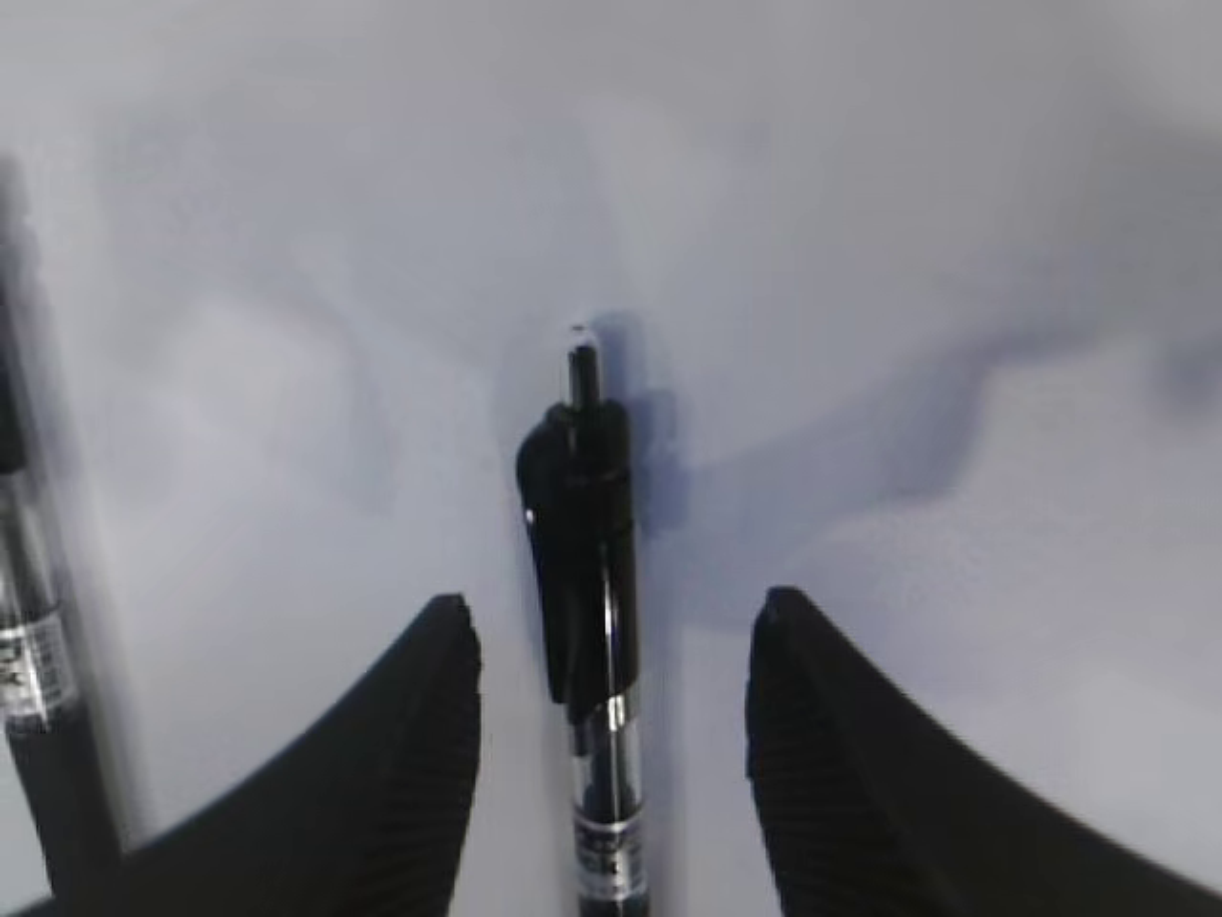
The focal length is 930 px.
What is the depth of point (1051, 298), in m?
0.12
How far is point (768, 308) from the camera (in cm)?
12.5
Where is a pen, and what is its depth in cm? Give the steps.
Location: (575, 482)
Edge pixels: (545, 625), (637, 621)
Span in pixels = √((637 - 545)² + (625 - 621)²) = 92 px
Actual span ≈ 1.3 cm
Depth = focal length · actual span / span in pixels = 930 · 1.3 / 92 = 13.1 cm
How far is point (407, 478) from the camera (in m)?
0.14
